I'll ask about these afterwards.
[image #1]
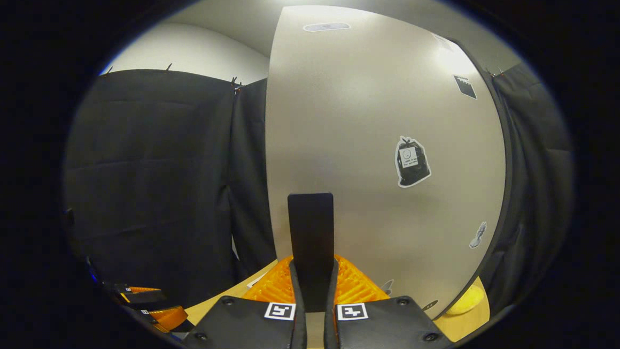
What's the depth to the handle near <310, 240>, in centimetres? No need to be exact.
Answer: Seen from the camera, the handle near <310, 240> lies at a depth of 11 centimetres.
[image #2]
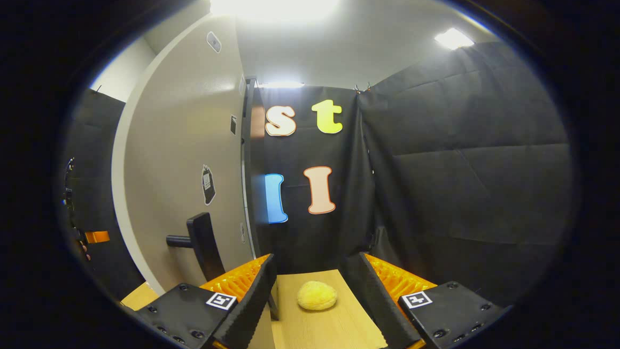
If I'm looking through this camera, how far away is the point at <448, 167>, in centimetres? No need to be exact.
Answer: The point at <448, 167> is at a depth of 52 centimetres.
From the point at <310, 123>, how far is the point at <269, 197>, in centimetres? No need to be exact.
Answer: The point at <269, 197> lies at a distance from the point at <310, 123> of about 56 centimetres.
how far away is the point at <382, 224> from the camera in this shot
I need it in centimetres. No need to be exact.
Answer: The point at <382, 224> is at a depth of 90 centimetres.
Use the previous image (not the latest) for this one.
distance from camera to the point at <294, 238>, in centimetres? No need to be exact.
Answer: The point at <294, 238> appears at a camera distance of 11 centimetres.
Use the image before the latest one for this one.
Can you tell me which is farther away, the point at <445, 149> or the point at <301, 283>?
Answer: Of the point at <445, 149> and the point at <301, 283>, the one sitting further away is the point at <445, 149>.
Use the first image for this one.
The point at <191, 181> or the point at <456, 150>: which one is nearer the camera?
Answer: Depth-wise, of the point at <191, 181> and the point at <456, 150>, the nearer is the point at <456, 150>.
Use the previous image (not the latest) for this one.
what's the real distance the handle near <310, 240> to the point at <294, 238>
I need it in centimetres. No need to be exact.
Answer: Measured in 3D, the distance from the handle near <310, 240> to the point at <294, 238> is 1 centimetre.
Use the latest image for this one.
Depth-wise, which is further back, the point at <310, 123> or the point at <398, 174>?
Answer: Depth comparison of the point at <310, 123> and the point at <398, 174>: the farther is the point at <310, 123>.
